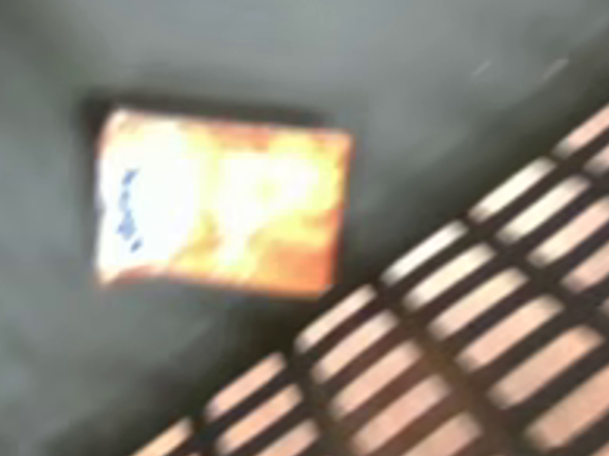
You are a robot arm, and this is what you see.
[request] I need to know which is nearer the camera, the surface at x=569, y=70 or the surface at x=379, y=413.
[reply] The nearer one is the surface at x=379, y=413.
[request] Can you tell how far the surface at x=460, y=176 is from the camera in cm?
[reply] I'd say 35.3 centimeters.
[request] For my depth test, please say which of the surface at x=476, y=376 and the surface at x=257, y=420 is the farther object.
[reply] It would be the surface at x=257, y=420.
[request] Along the viewing direction, how far away is the surface at x=132, y=48 in cm?
[reply] The depth is 33.4 centimeters.
[request] Let me know the depth of the surface at x=532, y=348. (Unit: cm)
[reply] The depth is 25.1 centimeters.
[request] How far is the surface at x=569, y=70 from the surface at x=257, y=420 in cm?
[reply] My estimate is 16.4 centimeters.
[request] In three-dimensional space, how far apart are the surface at x=132, y=48 and the surface at x=460, y=176 in cm?
[reply] ~12.0 centimeters
